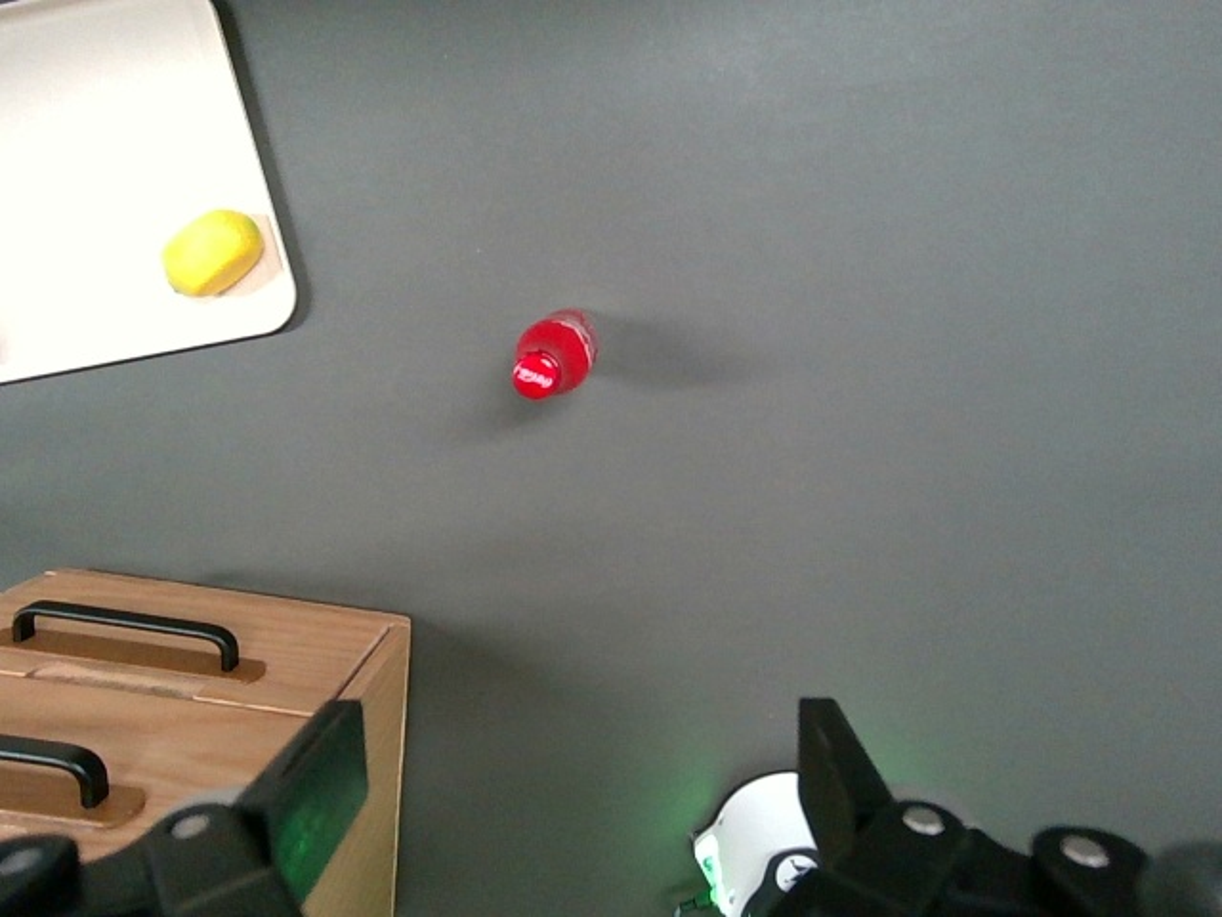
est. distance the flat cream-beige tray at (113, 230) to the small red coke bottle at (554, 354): 0.40 m
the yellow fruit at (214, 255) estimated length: 0.08 m
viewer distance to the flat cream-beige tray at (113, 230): 0.58 m
